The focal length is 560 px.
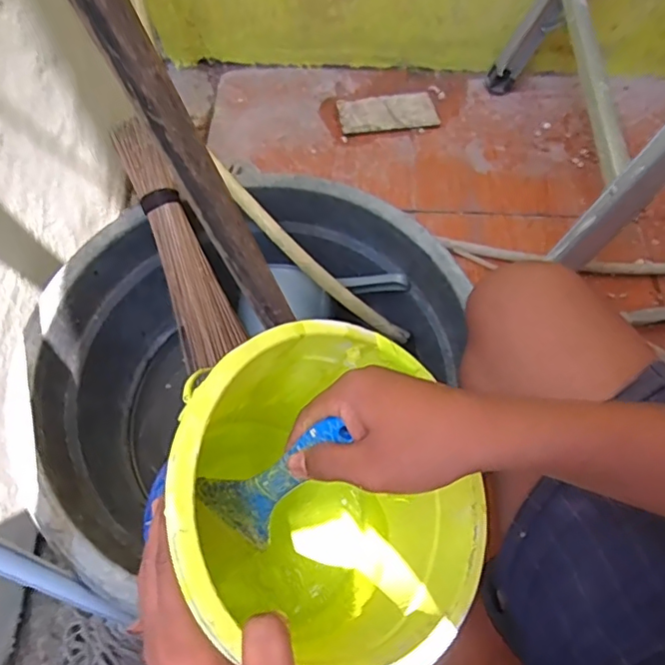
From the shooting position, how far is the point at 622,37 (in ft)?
4.04

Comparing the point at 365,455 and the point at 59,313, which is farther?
the point at 59,313

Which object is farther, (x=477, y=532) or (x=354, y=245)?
(x=354, y=245)

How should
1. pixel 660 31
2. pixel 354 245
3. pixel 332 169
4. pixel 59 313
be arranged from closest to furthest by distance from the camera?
pixel 59 313
pixel 354 245
pixel 332 169
pixel 660 31

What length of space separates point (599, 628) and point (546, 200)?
2.797 ft

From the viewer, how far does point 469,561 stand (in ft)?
1.24

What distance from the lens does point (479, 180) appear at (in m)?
1.07

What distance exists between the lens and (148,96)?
0.988 feet

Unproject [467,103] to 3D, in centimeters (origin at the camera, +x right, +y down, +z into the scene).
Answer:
(29.4, -49.8, 121.3)

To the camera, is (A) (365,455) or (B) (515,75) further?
(B) (515,75)

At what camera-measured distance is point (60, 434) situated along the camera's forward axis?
0.62m

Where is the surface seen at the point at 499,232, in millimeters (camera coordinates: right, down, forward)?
(304, -183, 1016)

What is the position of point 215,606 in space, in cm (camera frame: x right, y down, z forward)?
(-6.1, 14.1, 28.8)

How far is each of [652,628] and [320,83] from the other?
117.1cm

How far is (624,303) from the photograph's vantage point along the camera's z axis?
964mm

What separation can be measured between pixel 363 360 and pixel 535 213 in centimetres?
77.9

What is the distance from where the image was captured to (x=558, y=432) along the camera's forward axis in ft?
0.99

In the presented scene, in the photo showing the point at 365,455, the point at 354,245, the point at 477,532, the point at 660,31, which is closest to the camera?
the point at 365,455

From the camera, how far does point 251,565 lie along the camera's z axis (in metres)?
0.48

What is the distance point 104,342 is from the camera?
2.387ft

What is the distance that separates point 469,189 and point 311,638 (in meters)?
0.87

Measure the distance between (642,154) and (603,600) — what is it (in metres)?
0.54

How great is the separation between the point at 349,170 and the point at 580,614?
0.89 metres
